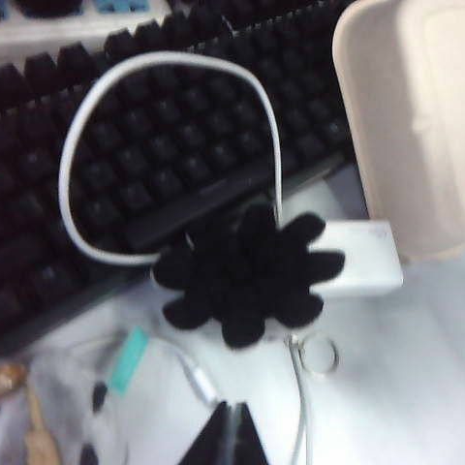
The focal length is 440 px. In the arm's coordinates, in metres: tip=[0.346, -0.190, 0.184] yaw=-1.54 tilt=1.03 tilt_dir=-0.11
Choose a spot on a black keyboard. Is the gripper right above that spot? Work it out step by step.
Black keyboard: pixel (175, 147)
Going straight down, the gripper lands at: (186, 447)
Error right in the picture ≈ -0.026 m
Error up in the picture ≈ 0.150 m
Picture right, in the arm's axes = (cos(yaw), sin(yaw)) = (cos(-1.54), sin(-1.54)) = (0.031, -1.000)
Picture up, in the arm's axes = (-sin(yaw), cos(yaw)) = (1.000, 0.031)
Move = error right · picture right + error up · picture up = -0.026 · (0.031, -1.000) + 0.150 · (1.000, 0.031) = (0.149, 0.031) m
New position = tip + move = (0.346, -0.190) + (0.149, 0.031) = (0.495, -0.159) m
Distance to move = √(0.149² + 0.031²) = 0.152 m
Lined up (within 0.02 m)? 0.152 ≥ 0.02, so no
